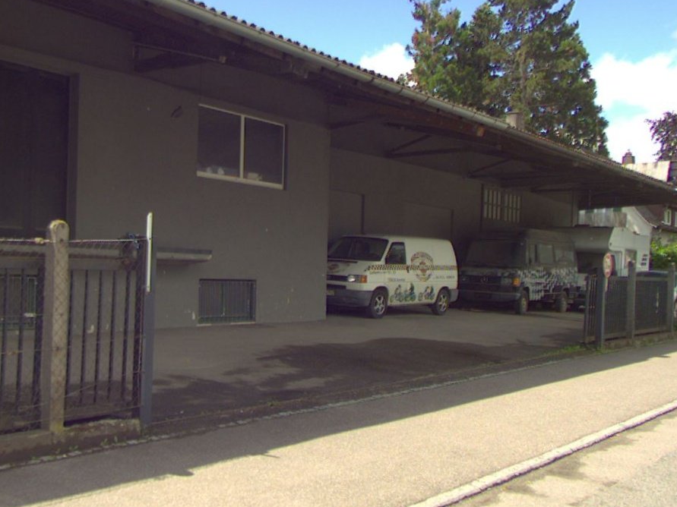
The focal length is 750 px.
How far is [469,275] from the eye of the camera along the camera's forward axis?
909 inches

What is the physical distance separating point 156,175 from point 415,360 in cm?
517

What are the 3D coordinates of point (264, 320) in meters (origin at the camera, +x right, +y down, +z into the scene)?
(-1.45, 1.26, 14.79)

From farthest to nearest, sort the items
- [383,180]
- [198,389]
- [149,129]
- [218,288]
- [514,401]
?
[383,180]
[218,288]
[149,129]
[514,401]
[198,389]

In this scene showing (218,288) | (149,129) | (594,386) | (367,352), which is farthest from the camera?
(218,288)

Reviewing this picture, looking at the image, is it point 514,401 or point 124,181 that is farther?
point 124,181

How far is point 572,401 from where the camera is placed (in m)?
9.41

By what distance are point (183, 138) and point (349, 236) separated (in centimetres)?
649

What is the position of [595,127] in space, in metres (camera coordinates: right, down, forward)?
(19.89, -9.65, 65.76)

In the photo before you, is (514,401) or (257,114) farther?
(257,114)

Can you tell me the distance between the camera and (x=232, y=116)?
46.9 ft

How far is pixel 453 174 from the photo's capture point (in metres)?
24.5

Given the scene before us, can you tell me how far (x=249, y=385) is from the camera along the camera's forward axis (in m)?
8.30

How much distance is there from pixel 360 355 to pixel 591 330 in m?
5.97

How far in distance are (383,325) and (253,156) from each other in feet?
13.4

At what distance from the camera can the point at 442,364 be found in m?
11.4

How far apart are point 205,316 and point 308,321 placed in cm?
242

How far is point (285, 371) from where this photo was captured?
923 cm

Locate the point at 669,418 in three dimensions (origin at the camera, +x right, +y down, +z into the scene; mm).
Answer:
(3485, 1726, 8997)

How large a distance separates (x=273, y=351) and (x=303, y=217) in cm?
592

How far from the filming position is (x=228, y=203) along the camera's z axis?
14.1 m

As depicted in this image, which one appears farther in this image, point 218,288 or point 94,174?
point 218,288

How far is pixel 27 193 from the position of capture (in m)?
10.7
